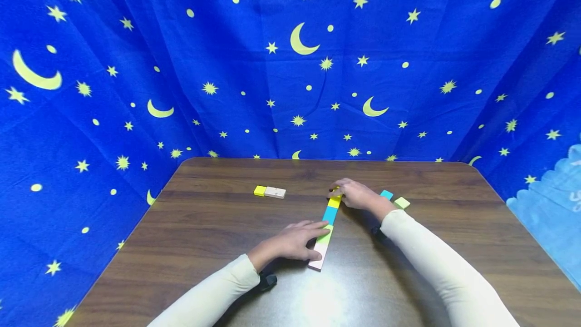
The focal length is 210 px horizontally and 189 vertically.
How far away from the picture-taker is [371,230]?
0.527 meters

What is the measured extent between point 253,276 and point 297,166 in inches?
16.80

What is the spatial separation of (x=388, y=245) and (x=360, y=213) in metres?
0.105

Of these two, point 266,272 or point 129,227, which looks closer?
point 266,272

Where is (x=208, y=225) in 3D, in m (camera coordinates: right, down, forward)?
(-0.225, 0.183, 0.575)

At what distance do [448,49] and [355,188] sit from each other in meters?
0.415

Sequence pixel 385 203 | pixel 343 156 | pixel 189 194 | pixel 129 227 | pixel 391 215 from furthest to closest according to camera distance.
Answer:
pixel 343 156, pixel 189 194, pixel 129 227, pixel 385 203, pixel 391 215

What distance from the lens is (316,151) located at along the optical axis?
0.747 m

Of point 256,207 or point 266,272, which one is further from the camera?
point 256,207

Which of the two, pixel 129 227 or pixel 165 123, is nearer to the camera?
pixel 129 227

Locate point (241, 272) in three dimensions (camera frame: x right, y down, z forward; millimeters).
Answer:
(-88, 210, 374)

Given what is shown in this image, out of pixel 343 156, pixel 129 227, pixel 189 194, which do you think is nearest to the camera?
pixel 129 227

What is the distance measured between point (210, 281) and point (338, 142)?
0.549 meters

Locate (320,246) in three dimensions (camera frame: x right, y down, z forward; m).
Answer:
(0.065, 0.215, 0.503)

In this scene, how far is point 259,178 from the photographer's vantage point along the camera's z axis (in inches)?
27.49

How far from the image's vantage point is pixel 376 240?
52.0 centimetres

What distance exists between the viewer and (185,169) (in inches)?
30.02

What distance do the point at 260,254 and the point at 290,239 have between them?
0.068 m

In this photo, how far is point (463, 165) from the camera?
71.5 cm

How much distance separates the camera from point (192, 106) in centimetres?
62.3

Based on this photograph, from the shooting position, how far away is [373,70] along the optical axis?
541mm

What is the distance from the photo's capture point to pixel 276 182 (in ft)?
2.234

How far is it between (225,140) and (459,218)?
733mm
